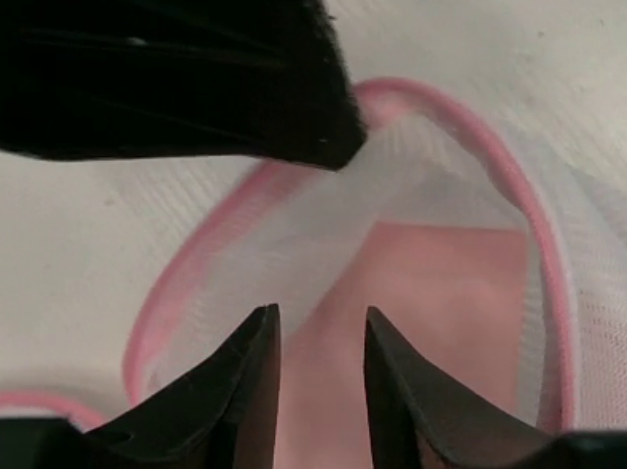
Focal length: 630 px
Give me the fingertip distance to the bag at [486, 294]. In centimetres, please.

8.5 cm.

